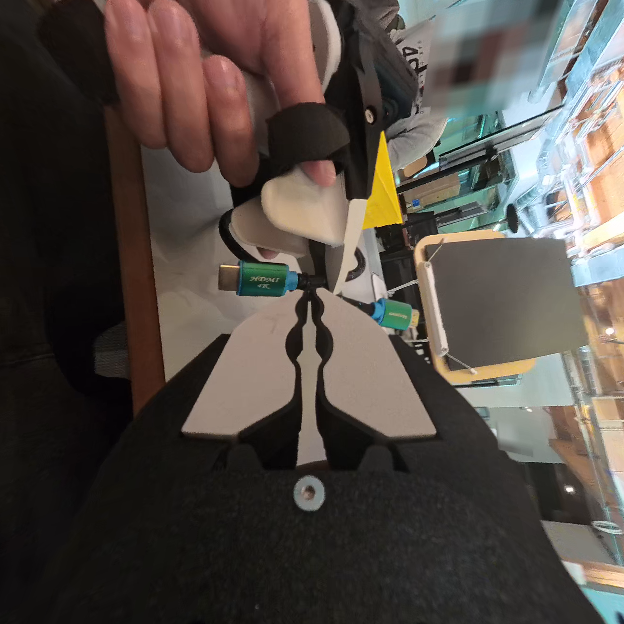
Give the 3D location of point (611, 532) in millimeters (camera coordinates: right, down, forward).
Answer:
(4932, 3626, 4311)

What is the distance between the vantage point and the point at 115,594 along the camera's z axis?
3.8 centimetres

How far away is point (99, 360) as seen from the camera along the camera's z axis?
9.28 inches

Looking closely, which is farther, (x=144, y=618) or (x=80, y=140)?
(x=80, y=140)

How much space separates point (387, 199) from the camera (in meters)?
0.421

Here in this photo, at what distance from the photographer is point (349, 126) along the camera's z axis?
129mm

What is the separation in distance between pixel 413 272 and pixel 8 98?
6.540ft

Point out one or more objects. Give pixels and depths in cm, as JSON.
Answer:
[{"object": "green plug", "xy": [260, 279], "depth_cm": 14.0}, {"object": "grey panel", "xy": [500, 304], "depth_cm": 60.4}]

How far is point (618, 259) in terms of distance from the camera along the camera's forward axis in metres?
2.813

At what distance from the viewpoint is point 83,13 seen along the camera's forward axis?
0.089 m

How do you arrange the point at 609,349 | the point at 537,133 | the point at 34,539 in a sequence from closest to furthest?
the point at 34,539, the point at 537,133, the point at 609,349

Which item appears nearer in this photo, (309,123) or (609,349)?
(309,123)

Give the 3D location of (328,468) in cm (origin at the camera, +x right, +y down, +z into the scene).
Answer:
(1.7, 16.0, 26.8)

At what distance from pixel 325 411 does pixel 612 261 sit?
174.84 inches

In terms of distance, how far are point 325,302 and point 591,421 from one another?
644.6 centimetres

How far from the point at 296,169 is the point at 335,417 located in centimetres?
11.6

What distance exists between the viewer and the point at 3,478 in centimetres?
14.0

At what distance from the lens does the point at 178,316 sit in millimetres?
157
